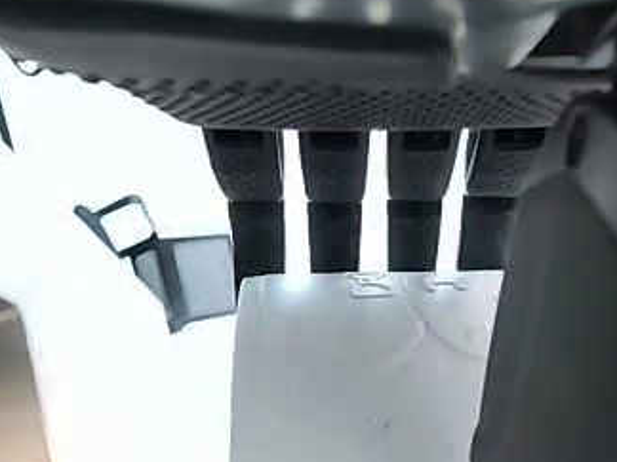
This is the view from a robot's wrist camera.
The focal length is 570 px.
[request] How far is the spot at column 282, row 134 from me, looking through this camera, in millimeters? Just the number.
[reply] 115
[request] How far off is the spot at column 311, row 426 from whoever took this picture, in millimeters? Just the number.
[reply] 92
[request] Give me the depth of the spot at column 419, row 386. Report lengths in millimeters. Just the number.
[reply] 93
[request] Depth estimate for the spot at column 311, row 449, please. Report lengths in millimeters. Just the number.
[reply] 90
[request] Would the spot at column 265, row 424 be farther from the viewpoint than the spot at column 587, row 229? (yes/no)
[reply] Yes
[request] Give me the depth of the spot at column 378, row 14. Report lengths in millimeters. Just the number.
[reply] 49
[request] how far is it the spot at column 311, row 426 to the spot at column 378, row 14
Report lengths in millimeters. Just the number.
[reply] 67
